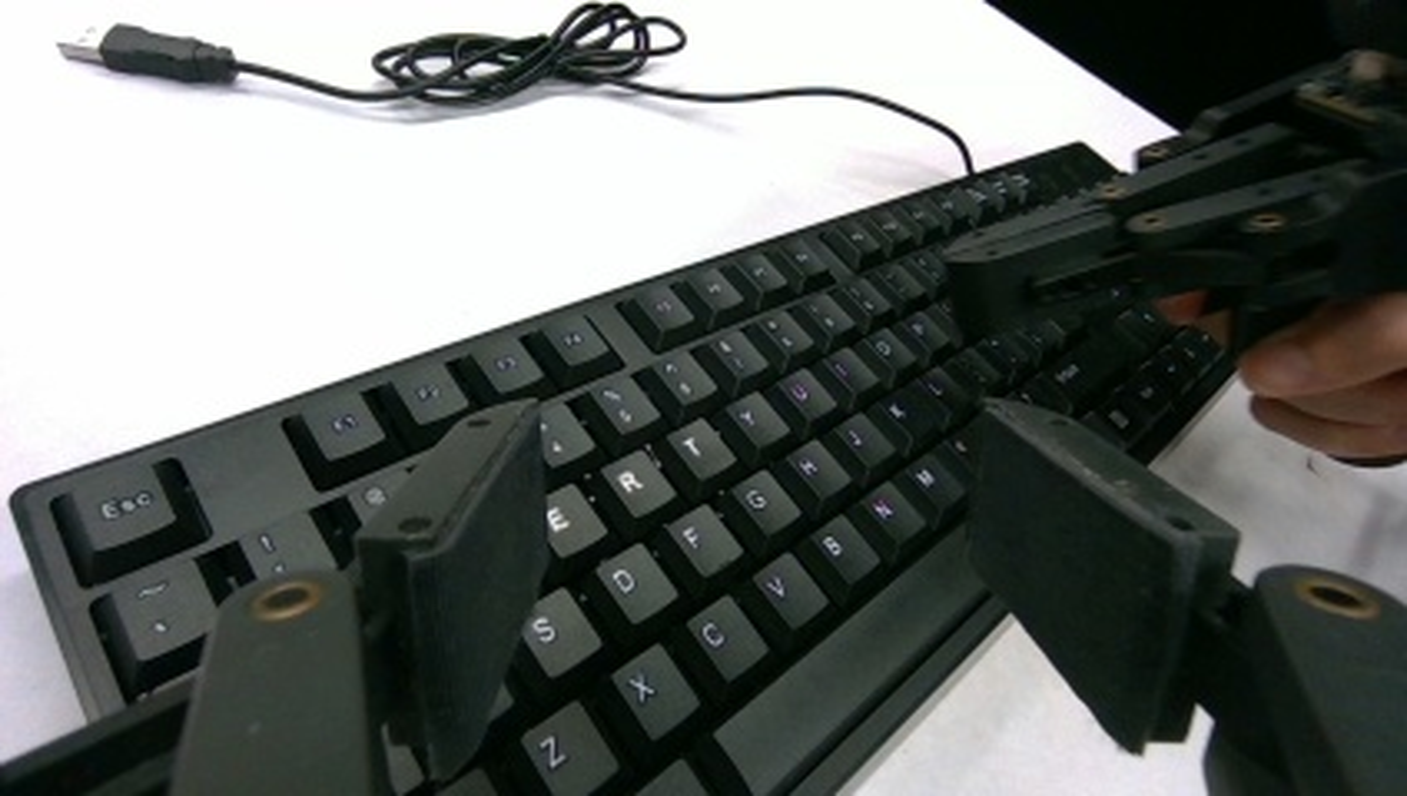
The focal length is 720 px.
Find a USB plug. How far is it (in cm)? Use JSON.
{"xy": [124, 48], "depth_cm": 21.6}
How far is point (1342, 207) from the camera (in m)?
0.15
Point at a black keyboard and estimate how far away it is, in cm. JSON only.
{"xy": [758, 386], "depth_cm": 18.9}
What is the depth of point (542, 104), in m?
0.28
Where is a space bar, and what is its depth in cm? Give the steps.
Pixel: (788, 724)
Edges: (826, 642), (875, 700)
Size in the image = sqrt((875 - 826)^2 + (700 - 642)^2) = 76 px
Real size: about 1.5 cm
Depth = focal length * real size / size in the image = 720 * 1.5 / 76 = 14.2 cm
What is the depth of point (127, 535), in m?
0.12
